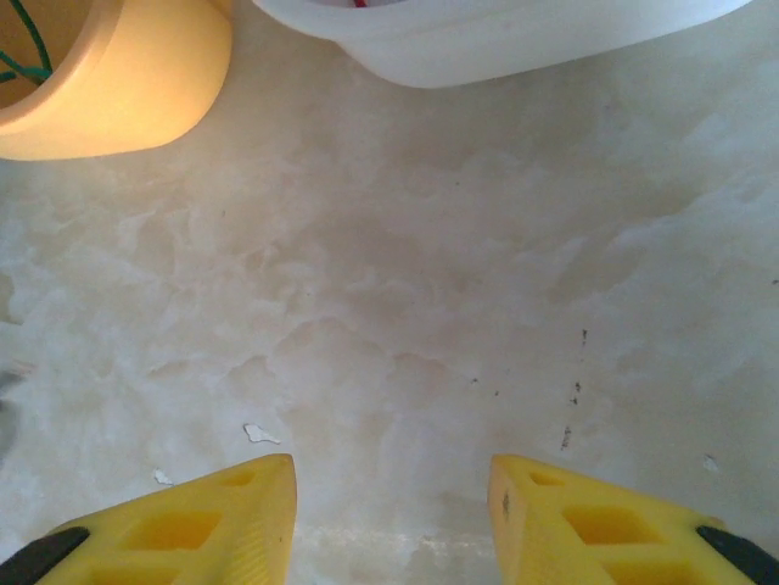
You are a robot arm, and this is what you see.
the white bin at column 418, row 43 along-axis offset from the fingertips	6.0 cm
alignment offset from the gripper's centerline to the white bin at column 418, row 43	right: 0.6 cm, then up: 7.8 cm
